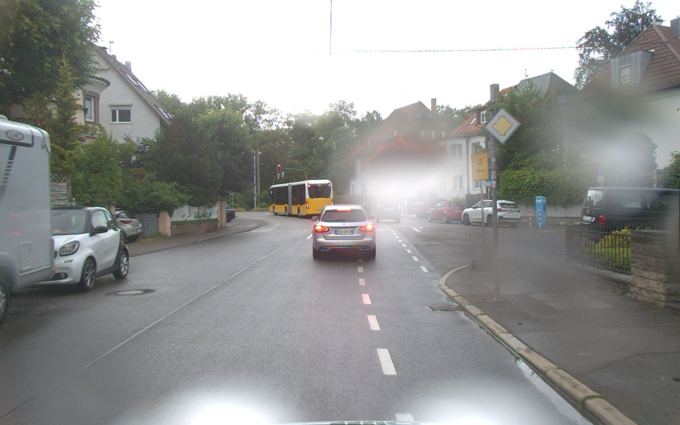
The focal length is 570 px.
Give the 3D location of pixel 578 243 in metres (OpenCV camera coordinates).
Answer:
(4.68, 0.67, 11.48)

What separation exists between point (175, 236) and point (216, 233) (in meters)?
3.46

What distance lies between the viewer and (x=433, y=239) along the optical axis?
2311 cm

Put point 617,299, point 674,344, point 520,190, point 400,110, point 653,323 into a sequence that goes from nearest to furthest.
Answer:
point 674,344, point 653,323, point 617,299, point 520,190, point 400,110

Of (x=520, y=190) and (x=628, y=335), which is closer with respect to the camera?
(x=628, y=335)

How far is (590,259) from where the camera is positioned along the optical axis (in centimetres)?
1099

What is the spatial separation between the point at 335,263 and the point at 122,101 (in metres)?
31.4

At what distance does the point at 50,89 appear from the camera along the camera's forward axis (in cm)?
2252

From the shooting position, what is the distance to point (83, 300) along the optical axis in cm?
982

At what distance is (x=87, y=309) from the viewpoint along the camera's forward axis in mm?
8759

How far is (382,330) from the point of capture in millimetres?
7437

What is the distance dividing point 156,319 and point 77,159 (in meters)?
13.1

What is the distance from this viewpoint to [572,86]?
5429cm

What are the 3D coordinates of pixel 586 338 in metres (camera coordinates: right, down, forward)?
(2.78, 1.42, 6.58)

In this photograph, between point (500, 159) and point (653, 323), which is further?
point (500, 159)

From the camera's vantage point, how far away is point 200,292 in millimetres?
10107

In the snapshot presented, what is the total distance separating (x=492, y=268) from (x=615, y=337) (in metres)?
6.88

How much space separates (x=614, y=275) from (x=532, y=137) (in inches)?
1264

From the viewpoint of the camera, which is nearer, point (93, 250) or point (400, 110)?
point (93, 250)

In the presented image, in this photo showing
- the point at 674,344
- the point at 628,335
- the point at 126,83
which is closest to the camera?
the point at 674,344

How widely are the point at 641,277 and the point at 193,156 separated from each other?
84.2ft

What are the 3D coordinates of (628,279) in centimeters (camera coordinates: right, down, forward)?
(455, 108, 918)

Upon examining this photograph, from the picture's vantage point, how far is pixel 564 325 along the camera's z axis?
24.0ft
